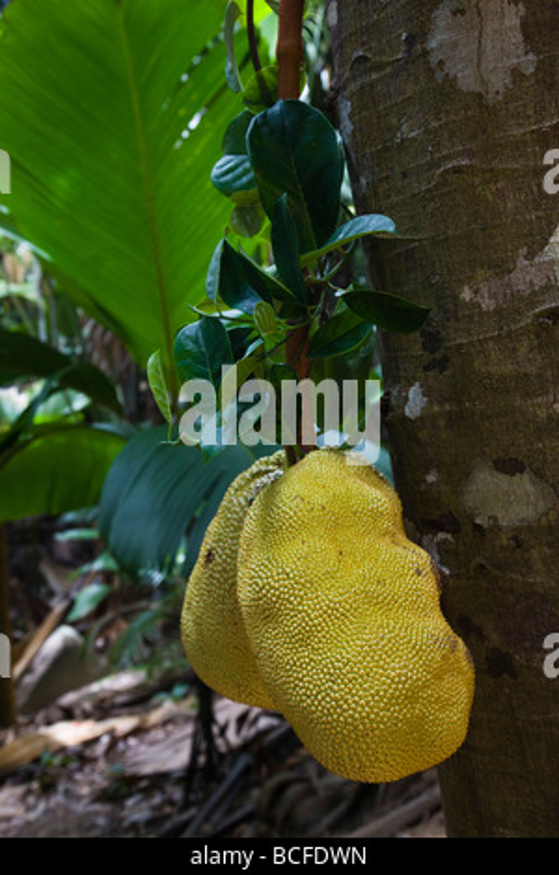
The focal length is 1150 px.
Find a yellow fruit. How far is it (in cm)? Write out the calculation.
Location: (351, 622)
Opposite edges: (295, 466), (407, 771)
Apparent size = √((407 − 295)² + (771 − 466)²) = 325 px
True size ≈ 36.0 cm
Distance = focal length × true size / apparent size = 1150 × 36.0 / 325 = 127.4 cm
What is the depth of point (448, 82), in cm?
140.1
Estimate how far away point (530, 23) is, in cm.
139.3
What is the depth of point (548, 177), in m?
1.380
